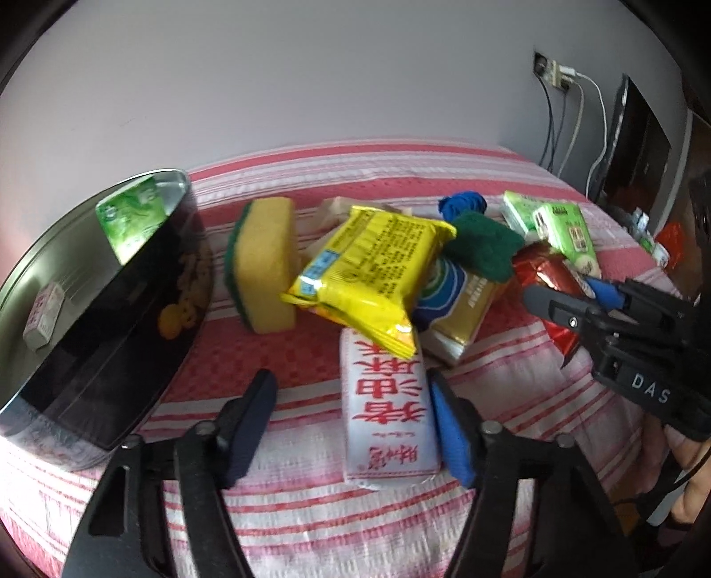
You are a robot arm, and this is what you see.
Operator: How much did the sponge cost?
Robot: Can't tell from the photo.
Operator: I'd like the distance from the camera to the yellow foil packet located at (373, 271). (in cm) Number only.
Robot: 11.8
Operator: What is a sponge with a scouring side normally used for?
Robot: Washing dishes and scrubbing surfaces.
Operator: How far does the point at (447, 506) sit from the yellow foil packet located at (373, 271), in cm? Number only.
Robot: 10.8
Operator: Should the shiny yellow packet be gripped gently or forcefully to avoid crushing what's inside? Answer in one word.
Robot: Gently
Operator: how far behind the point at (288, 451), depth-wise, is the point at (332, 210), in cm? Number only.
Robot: 10.3
